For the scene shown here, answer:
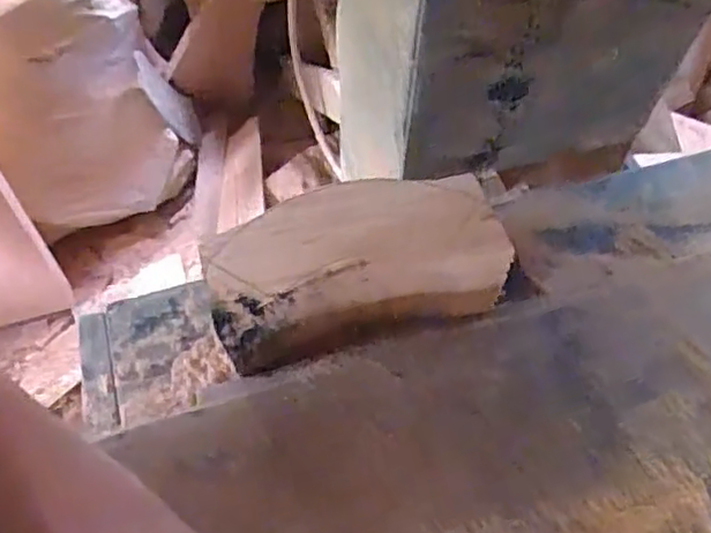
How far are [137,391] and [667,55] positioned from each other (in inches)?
17.70

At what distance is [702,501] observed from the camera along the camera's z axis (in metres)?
0.436

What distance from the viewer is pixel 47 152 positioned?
1.292 metres

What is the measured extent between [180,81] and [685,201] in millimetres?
1222

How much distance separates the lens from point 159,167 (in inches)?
55.98

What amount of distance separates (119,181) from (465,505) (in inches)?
44.41

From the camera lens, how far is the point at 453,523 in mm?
434

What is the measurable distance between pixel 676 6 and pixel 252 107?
1192 millimetres

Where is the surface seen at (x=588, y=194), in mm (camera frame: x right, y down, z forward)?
(187, -58, 562)

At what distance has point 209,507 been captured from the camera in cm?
43.1

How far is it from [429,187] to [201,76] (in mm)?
1193

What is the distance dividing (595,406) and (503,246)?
0.130 m

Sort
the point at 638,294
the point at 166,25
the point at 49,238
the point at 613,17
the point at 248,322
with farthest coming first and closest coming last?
the point at 166,25 → the point at 49,238 → the point at 638,294 → the point at 613,17 → the point at 248,322

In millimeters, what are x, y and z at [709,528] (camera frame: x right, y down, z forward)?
(218, 162, 429)

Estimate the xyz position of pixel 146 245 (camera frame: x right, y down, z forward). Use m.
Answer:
(-0.441, -0.045, 1.467)

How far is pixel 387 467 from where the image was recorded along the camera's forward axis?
0.450 meters

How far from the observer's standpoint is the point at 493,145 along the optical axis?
0.557 metres

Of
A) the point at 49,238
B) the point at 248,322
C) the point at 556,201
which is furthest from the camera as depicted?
the point at 49,238

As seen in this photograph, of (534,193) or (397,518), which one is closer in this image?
(397,518)

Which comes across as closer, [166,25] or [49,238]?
[49,238]

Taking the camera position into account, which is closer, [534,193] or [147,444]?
[147,444]

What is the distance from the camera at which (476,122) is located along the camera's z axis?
52.4 cm

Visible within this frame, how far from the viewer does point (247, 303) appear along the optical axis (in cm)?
40.6
